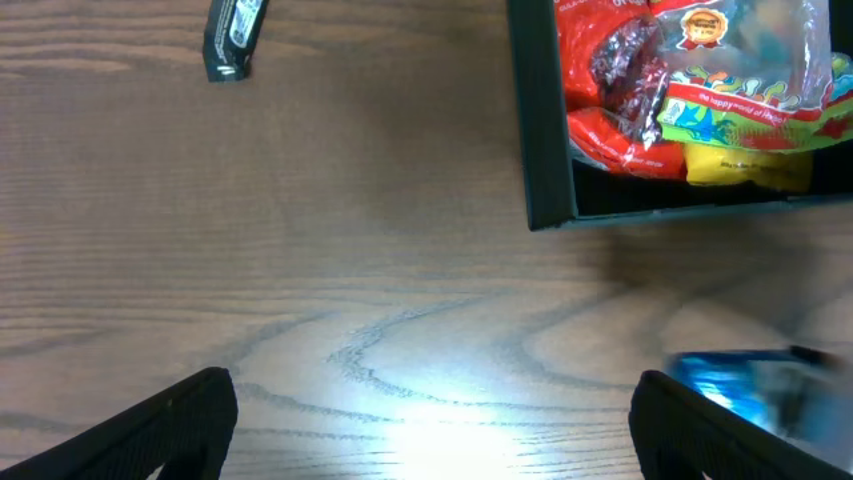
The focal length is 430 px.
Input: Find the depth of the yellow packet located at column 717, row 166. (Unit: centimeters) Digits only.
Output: 25.9
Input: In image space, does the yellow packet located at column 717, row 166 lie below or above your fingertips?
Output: above
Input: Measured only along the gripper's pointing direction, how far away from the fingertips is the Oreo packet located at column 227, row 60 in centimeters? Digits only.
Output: 23.6
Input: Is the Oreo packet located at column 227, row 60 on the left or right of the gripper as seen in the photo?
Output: left
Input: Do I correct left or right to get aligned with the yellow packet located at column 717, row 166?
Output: right
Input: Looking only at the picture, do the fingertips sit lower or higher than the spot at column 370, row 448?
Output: higher
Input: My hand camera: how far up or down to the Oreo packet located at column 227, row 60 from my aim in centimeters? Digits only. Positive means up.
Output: 5.4
